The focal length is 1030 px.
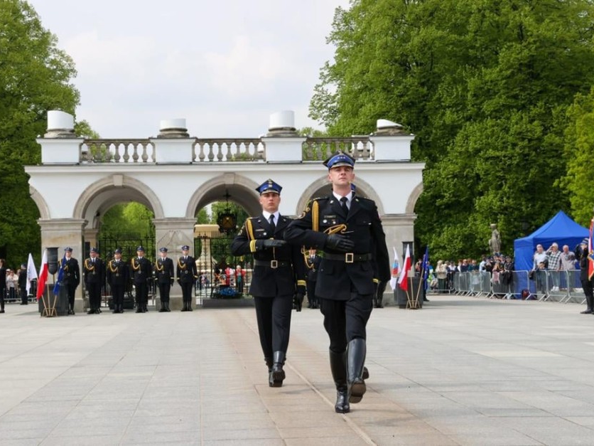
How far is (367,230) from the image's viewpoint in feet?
29.7

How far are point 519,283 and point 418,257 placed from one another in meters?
13.1

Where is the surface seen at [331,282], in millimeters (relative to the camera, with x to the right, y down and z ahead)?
(297, 514, 8877)

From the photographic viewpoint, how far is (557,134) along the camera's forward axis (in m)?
41.8

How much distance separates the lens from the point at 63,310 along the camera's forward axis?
29116 millimetres

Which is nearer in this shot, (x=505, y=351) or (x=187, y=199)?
(x=505, y=351)

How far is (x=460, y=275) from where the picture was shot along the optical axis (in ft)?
138

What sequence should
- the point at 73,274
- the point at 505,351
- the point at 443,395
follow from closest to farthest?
the point at 443,395 → the point at 505,351 → the point at 73,274

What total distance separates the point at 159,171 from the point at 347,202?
23535 mm

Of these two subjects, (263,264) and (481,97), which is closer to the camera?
(263,264)

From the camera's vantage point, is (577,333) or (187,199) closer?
(577,333)

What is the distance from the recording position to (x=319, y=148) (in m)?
33.2

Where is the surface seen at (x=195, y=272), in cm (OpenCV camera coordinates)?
(-310, 151, 3125)

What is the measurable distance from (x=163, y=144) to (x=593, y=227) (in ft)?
46.5

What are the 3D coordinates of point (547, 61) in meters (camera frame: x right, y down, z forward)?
(10.37, -6.68, 42.72)

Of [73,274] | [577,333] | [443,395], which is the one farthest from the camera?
[73,274]

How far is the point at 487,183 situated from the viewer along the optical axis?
139ft

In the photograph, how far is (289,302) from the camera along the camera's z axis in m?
10.9

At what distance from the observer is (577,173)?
39.3 meters

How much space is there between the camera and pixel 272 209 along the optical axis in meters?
11.1

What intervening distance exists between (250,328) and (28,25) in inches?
1300

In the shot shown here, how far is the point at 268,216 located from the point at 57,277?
67.2 ft

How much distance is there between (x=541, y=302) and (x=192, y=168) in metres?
11.5
